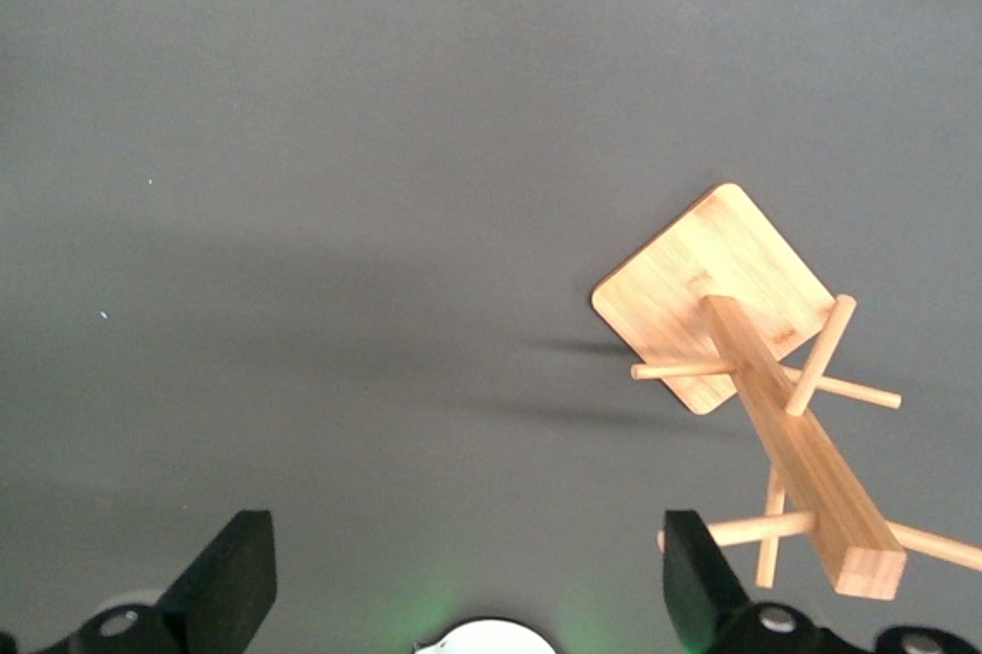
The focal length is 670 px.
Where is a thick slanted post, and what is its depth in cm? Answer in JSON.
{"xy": [860, 553], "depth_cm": 27.3}
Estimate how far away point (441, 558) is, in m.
0.714
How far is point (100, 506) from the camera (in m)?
0.733
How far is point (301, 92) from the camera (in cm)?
57.7
